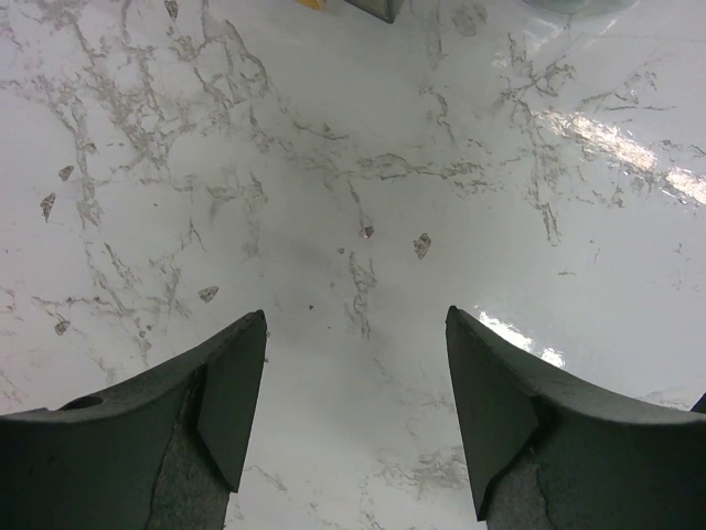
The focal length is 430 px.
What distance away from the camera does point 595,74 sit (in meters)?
0.170

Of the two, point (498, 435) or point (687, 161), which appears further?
point (687, 161)

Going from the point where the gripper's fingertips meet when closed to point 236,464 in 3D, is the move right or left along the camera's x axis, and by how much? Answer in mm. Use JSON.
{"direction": "left", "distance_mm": 31}

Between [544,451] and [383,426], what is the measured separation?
14.8 cm

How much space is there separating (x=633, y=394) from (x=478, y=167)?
123mm

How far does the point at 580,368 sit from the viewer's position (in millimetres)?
192

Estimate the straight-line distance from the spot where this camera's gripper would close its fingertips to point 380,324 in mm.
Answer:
53

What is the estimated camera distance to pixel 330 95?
18.5cm

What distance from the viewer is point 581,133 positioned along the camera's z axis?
0.572 ft

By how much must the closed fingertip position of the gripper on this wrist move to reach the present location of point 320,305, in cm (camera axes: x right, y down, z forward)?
(-1.6, -0.1, 5.4)

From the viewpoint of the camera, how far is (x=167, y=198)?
0.666 feet

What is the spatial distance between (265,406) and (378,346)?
0.220 ft

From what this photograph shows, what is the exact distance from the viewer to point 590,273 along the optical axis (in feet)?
0.604

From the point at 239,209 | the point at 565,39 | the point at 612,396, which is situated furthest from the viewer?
the point at 239,209

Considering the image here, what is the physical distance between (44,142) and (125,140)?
4.3cm

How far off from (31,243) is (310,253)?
0.477 feet

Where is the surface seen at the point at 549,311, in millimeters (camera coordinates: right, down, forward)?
(84, 20, 189)

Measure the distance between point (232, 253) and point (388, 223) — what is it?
75 millimetres

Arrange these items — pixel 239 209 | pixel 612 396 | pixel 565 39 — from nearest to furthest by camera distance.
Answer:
pixel 612 396, pixel 565 39, pixel 239 209

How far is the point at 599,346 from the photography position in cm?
18.9

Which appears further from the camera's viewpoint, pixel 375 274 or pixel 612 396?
pixel 375 274

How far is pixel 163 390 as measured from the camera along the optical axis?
0.265 ft

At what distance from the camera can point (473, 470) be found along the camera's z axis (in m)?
0.114

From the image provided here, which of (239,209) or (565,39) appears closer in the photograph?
(565,39)

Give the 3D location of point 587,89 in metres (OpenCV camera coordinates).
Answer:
(0.091, -0.071, 0.171)

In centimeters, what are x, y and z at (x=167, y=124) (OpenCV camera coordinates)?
(-8.8, -6.5, 19.6)

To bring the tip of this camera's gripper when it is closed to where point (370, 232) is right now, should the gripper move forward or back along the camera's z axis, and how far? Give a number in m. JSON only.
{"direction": "forward", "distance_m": 0.044}
